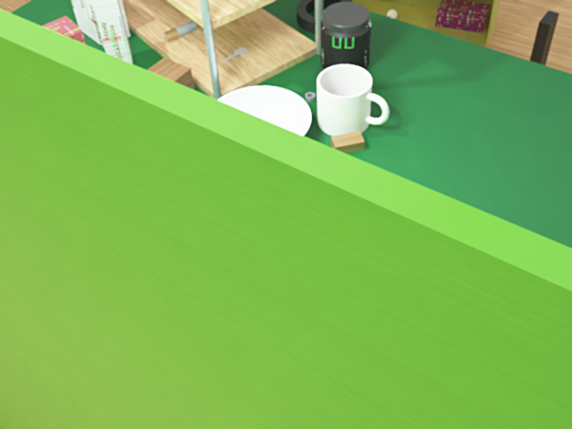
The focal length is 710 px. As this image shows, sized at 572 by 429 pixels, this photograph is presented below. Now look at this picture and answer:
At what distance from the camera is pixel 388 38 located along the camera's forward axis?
52.28 inches

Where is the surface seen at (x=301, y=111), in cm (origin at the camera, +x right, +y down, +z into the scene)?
(2.5, -16.7, 115.2)

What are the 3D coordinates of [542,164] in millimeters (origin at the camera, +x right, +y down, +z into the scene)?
(387, -76, 1084)

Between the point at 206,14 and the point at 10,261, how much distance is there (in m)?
0.548

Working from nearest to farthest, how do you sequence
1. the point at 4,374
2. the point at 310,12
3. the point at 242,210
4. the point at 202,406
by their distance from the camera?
the point at 242,210
the point at 202,406
the point at 4,374
the point at 310,12

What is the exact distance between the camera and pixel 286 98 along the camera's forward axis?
1.174 m

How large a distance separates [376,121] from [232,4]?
0.975 ft

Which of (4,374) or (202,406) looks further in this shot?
(4,374)

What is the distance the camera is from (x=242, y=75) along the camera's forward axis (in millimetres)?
1250

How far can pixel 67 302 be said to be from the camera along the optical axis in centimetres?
66.8

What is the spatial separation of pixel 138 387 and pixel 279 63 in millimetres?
729

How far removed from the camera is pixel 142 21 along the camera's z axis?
4.555ft

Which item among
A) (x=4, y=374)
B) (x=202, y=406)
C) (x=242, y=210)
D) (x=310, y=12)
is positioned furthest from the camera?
(x=310, y=12)

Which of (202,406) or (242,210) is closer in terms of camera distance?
(242,210)

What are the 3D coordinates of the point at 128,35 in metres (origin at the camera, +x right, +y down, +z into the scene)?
(-0.306, -0.348, 1.372)

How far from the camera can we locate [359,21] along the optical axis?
1.186 meters

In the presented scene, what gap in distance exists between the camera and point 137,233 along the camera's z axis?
0.471m

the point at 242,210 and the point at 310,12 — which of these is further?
the point at 310,12

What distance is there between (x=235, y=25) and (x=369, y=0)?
1.568 m

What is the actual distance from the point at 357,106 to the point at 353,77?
74 mm

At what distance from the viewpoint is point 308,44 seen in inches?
51.40

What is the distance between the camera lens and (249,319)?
452 millimetres

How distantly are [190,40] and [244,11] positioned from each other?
22.4 cm
